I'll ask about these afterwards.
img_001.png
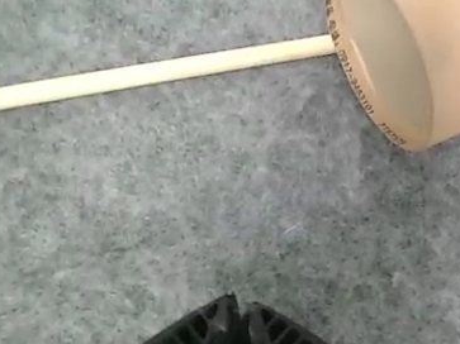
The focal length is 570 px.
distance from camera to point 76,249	0.151m
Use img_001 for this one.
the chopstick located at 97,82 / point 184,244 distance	0.051m
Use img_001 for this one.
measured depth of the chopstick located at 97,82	0.164m
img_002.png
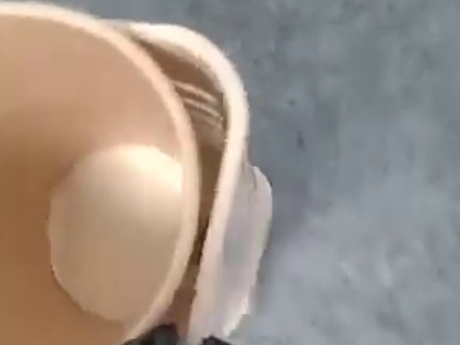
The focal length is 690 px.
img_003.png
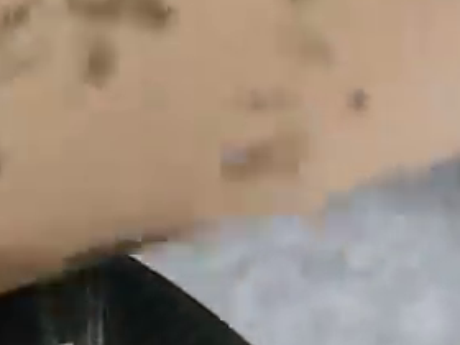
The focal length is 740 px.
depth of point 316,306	0.143m
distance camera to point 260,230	0.134m
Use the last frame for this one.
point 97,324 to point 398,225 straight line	0.056m
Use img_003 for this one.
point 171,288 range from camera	0.115m
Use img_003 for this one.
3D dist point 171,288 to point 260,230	0.025m
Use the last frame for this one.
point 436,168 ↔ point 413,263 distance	0.019m
